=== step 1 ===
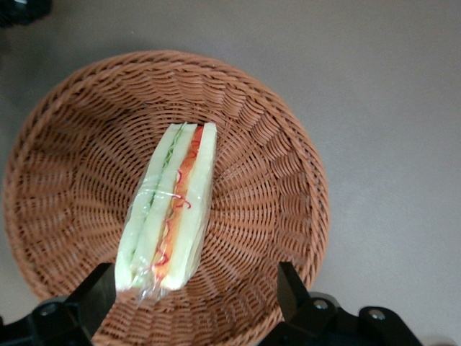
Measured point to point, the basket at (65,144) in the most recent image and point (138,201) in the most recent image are 4.5 inches apart.
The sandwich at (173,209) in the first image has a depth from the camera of 8.1 inches.
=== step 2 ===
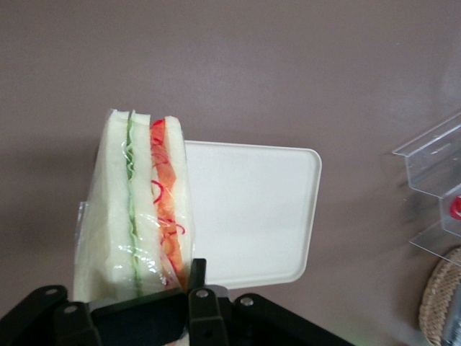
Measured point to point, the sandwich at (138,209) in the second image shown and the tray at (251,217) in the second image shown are 15.4 inches apart.
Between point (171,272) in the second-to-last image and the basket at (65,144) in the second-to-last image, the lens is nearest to point (171,272) in the second-to-last image.
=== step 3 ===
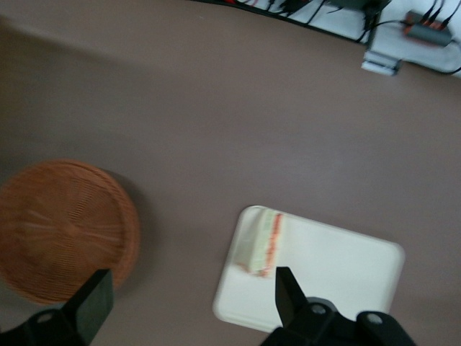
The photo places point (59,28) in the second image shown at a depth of 14.5 inches.
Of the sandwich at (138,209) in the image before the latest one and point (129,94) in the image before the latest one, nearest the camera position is the sandwich at (138,209) in the image before the latest one.
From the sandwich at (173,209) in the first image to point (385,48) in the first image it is 10.2 inches.
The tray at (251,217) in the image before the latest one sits 20.4 inches from the camera.
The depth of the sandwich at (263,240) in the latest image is 24.3 inches.
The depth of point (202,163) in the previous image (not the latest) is 18.4 inches.
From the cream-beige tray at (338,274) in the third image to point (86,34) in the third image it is 29.9 inches.
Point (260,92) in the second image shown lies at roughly 18.7 inches from the camera.
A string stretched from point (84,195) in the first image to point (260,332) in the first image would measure 8.9 inches.
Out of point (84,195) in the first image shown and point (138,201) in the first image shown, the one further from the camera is point (84,195) in the first image shown.
